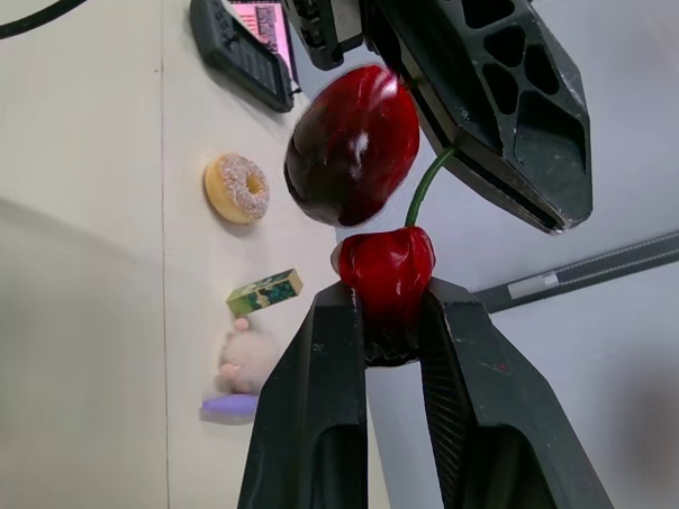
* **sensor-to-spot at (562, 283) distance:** 712 mm.
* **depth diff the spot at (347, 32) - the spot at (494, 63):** 39 mm.
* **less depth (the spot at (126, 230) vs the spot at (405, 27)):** The spot at (405, 27).
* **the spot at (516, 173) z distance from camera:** 80 mm.
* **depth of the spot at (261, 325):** 451 mm.
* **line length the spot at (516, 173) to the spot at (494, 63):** 21 mm.
